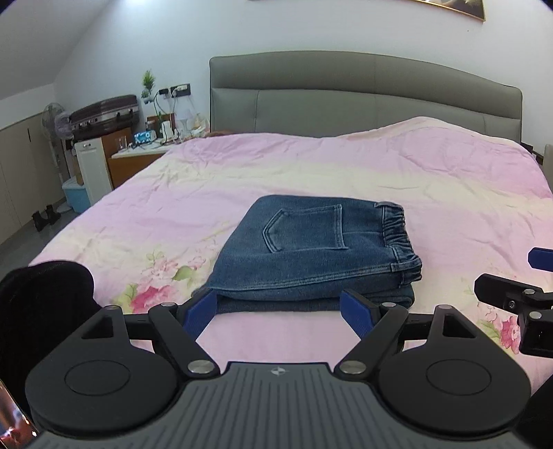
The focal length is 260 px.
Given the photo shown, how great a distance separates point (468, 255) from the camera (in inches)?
15.58

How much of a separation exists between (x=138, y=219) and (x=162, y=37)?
179.1cm

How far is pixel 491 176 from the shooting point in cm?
63.4

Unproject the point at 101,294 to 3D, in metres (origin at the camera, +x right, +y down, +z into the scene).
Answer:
(-0.289, 0.107, 0.331)

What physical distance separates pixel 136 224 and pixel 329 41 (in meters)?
1.503

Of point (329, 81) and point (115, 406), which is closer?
point (115, 406)

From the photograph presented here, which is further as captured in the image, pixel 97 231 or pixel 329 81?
pixel 329 81

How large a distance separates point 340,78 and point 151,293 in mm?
1402

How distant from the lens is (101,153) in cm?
159.5

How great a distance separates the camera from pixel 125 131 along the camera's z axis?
1.688 meters

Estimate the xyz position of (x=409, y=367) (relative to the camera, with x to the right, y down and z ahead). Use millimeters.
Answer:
(35, 37, 54)

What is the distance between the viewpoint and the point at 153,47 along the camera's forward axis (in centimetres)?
145.9

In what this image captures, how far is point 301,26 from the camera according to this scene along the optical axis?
4.041 feet

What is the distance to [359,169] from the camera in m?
0.762

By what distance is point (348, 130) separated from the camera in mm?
1276

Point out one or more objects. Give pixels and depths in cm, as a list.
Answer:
- pink bedsheet [380, 166]: 76.4 cm
- jeans [311, 249]: 35.8 cm

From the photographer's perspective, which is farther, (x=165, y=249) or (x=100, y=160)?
(x=100, y=160)

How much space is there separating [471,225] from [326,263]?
0.417 meters
